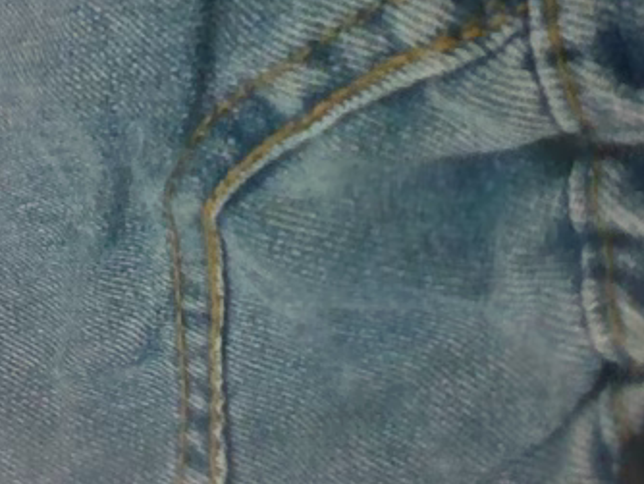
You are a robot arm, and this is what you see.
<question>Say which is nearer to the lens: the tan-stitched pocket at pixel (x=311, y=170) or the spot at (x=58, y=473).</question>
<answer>tan-stitched pocket at pixel (x=311, y=170)</answer>
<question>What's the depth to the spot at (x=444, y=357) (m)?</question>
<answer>0.15</answer>
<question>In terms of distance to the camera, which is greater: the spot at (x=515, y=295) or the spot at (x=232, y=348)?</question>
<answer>spot at (x=232, y=348)</answer>
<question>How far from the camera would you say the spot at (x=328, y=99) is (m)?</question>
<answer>0.14</answer>
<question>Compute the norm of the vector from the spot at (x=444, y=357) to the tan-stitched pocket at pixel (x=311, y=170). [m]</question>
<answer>0.03</answer>
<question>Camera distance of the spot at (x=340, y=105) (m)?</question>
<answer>0.14</answer>
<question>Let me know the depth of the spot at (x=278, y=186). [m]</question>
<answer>0.16</answer>
